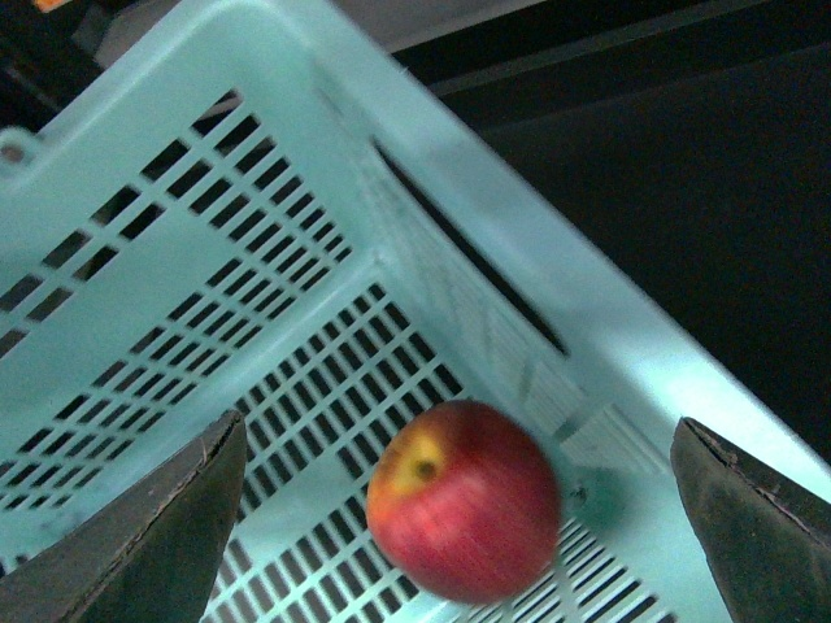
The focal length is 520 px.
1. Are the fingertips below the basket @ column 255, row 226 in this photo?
Yes.
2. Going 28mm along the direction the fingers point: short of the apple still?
Yes.
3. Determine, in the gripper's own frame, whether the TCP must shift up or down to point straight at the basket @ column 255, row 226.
Down.
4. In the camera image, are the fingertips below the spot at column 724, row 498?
No.
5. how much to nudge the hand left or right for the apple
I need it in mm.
9mm right.
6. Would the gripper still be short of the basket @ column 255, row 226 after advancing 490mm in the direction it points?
No.
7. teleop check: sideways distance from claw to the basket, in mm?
97mm left.
